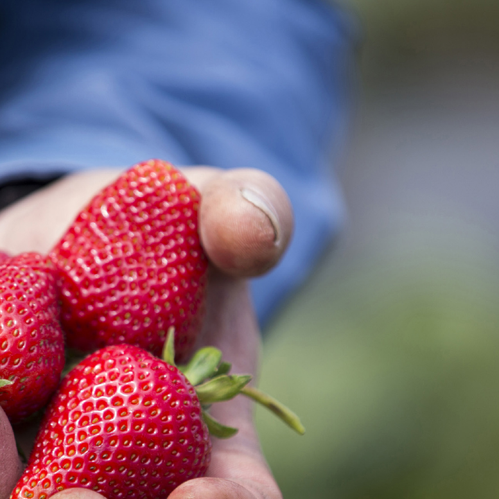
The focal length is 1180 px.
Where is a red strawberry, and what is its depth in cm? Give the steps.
Position in the image: (131, 430)
Edges: (13, 489), (249, 376)
Apparent span = √((249 − 13)² + (489 − 376)²) = 262 px
Actual span ≈ 5.9 cm
Depth = focal length × actual span / apparent span = 1180 × 5.9 / 262 = 26.6 cm
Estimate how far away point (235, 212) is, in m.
0.293
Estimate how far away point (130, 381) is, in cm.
26.5
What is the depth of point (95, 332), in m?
0.298
